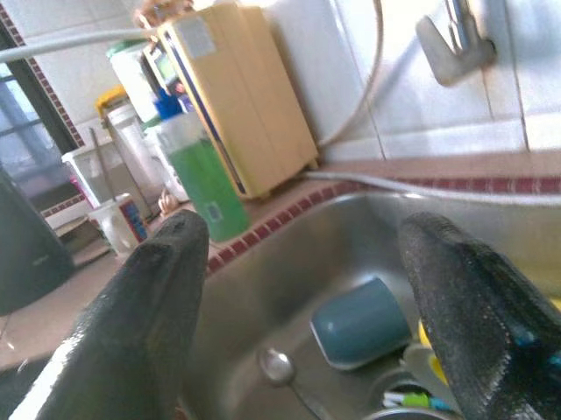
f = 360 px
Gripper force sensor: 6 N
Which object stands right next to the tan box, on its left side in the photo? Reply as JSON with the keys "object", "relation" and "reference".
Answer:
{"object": "green bottle", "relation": "next to", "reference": "tan box"}
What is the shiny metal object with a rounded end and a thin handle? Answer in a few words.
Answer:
A metal spoon
Camera distance of the spot at (297, 262)? [centimetres]
Answer:
48.4 cm
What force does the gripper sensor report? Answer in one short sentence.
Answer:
The gripper force sensor reads 6 N.
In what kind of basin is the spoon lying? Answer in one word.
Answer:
Sink
How far is the tan box at (240, 95) from me, looking through this camera? [centimetres]
Answer:
51.1 cm
